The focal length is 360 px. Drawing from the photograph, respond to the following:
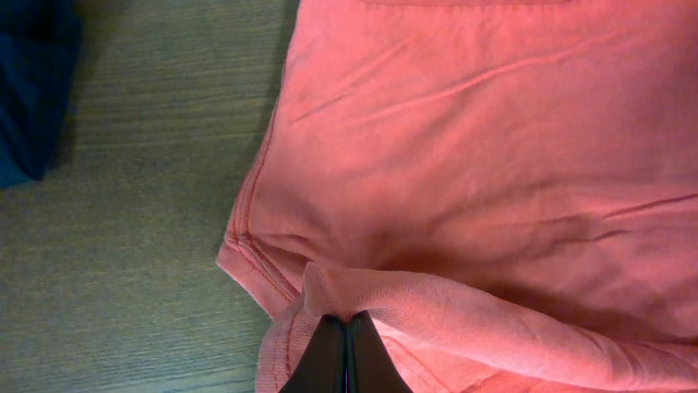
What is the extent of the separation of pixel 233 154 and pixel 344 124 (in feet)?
0.228

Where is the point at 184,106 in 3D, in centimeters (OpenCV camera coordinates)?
(-10.3, -5.7, 22.1)

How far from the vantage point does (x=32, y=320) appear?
0.208m

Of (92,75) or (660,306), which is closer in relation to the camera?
(660,306)

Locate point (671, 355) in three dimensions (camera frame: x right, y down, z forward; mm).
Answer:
(175, 86, 191)

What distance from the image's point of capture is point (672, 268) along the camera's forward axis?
0.650 feet

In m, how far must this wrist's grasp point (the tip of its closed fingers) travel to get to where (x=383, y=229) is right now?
0.114

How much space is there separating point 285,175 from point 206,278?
7.6 centimetres

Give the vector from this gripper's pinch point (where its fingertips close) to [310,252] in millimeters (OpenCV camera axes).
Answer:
(-22, -2, 110)

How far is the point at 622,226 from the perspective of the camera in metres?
0.202

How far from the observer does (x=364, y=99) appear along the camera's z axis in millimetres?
217

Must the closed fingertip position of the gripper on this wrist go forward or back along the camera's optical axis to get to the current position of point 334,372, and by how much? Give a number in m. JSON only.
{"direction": "back", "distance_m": 0.034}

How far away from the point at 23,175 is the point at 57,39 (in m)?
0.081

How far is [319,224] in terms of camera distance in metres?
0.208

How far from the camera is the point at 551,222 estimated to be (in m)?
0.204

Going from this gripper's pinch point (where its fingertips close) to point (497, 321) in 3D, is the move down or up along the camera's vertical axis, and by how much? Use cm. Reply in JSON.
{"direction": "down", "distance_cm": 2.7}

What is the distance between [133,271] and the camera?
0.209 m

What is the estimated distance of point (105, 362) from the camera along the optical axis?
20.4cm

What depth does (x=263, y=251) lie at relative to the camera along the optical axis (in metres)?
0.204

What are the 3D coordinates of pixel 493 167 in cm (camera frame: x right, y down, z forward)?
(8.5, -1.8, 20.9)

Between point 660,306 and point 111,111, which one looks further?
point 111,111

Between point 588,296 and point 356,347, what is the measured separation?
0.188 m

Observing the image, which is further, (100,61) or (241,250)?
(100,61)

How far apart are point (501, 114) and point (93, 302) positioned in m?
0.268

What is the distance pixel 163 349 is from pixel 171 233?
0.067m
